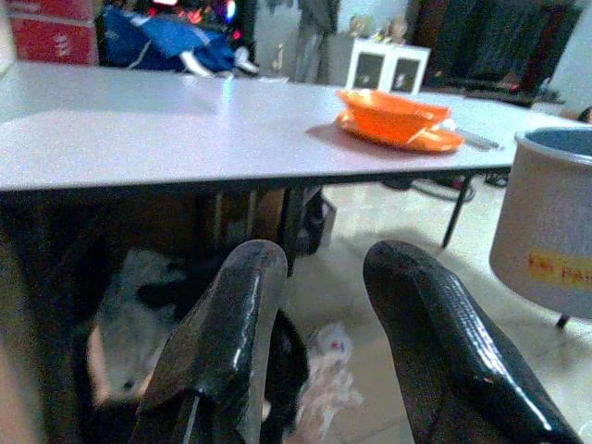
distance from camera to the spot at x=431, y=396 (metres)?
0.065 metres.

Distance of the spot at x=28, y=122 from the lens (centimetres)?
The camera is 48.3 centimetres from the spot at x=28, y=122.

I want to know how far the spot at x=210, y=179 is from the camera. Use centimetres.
Looks like 40.2 centimetres.

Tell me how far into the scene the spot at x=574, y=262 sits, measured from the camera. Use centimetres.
The camera is 32.5 centimetres from the spot at x=574, y=262.

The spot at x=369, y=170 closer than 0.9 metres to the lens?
Yes

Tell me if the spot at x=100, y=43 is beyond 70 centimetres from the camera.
Yes

